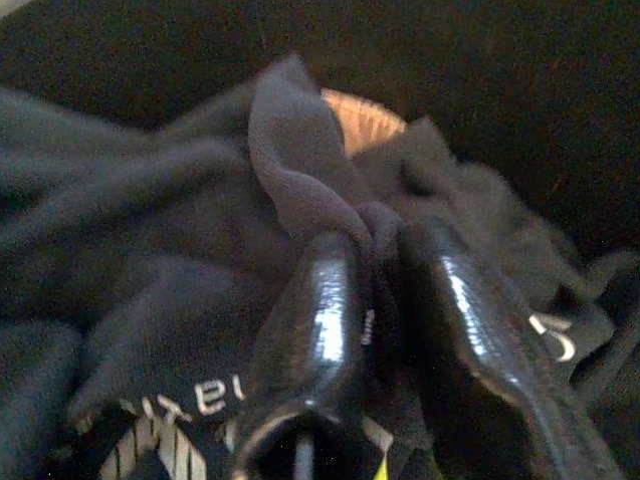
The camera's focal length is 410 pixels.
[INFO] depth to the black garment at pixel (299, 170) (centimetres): 11.5
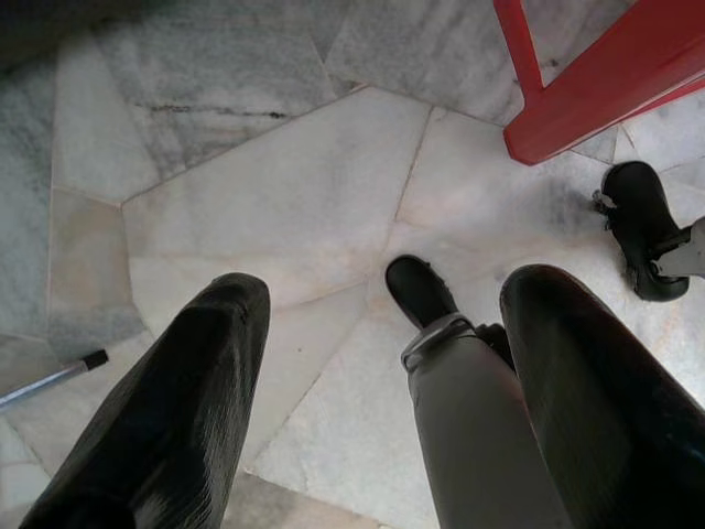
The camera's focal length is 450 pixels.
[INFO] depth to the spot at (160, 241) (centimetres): 68.9
